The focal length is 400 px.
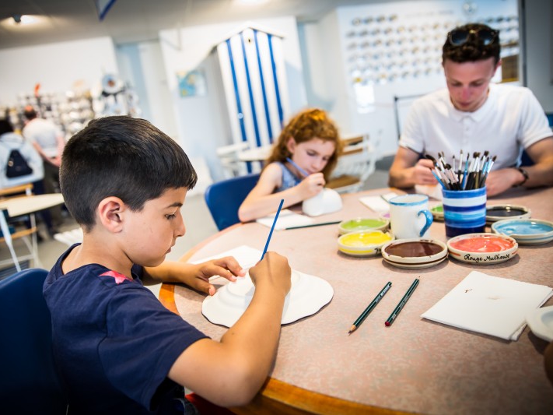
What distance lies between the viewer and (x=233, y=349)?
651mm

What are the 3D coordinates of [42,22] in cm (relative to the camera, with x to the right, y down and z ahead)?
(-333, -262, 562)

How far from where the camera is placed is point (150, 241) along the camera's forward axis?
0.85m

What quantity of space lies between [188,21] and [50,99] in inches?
109

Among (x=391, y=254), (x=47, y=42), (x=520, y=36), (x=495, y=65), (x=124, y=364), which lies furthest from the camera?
(x=47, y=42)

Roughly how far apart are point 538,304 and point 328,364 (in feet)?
1.39

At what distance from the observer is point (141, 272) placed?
4.04 ft

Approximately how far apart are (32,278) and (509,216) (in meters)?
1.39

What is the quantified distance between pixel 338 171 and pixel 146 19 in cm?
429

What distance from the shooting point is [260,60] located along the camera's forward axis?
6977mm

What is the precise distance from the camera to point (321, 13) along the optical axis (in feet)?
25.4

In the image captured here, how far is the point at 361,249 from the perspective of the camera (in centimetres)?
110

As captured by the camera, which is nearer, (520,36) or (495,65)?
(495,65)

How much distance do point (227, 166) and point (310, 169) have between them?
3.54 m

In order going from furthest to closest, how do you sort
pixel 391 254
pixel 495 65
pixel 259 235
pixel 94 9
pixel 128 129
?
pixel 94 9, pixel 495 65, pixel 259 235, pixel 391 254, pixel 128 129

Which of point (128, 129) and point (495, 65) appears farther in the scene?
point (495, 65)

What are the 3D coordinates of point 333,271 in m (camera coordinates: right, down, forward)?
(0.15, 0.17, 1.05)

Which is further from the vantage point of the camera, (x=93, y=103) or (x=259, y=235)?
(x=93, y=103)

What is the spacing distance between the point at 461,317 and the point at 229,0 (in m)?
6.18

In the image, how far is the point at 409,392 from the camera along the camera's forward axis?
59cm

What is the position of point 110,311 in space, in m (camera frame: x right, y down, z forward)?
(-0.29, 0.18, 0.69)

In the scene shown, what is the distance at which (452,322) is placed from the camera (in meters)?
0.74

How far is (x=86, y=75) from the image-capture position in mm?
7057
